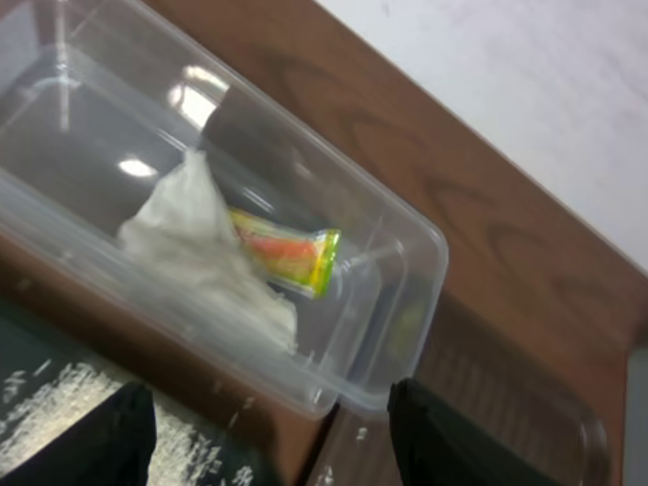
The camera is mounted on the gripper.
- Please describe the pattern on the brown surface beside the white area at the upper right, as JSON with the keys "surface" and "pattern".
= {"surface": "brown", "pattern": "wood grain"}
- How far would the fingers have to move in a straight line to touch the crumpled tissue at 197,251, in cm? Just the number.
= 20.6
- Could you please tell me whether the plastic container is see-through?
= Yes, it is.
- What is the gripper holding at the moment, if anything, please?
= Nothing; it looks empty.
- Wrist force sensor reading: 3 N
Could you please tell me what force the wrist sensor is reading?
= 3 N
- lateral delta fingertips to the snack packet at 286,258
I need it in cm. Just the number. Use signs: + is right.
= 1.3
